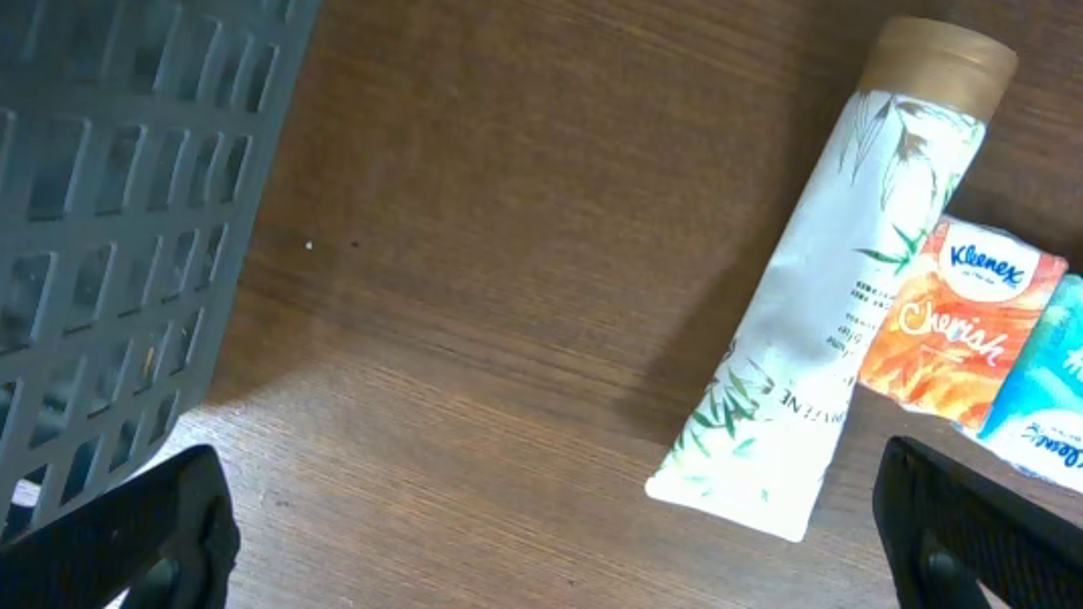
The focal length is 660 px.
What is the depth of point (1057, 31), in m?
0.27
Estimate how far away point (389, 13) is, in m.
0.30
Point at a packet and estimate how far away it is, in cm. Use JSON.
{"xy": [974, 294], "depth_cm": 25.4}
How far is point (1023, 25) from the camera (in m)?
0.27
